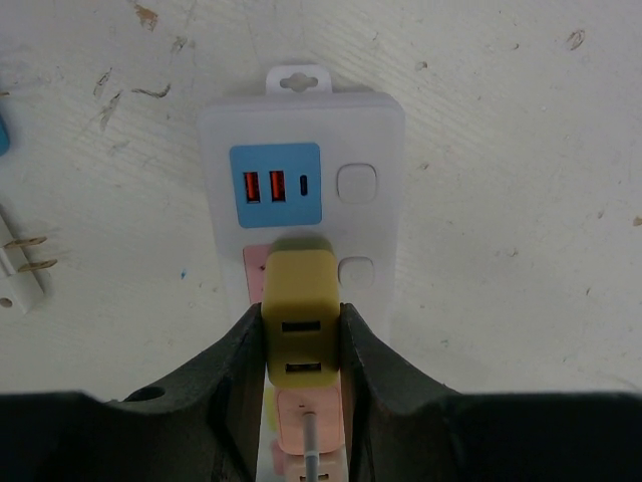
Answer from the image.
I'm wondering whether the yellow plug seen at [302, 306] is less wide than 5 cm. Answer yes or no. Yes
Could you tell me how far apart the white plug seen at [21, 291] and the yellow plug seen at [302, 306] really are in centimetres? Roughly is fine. 15 cm
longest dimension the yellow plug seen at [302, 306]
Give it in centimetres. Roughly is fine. 6 cm
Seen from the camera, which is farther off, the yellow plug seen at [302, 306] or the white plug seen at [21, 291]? The white plug
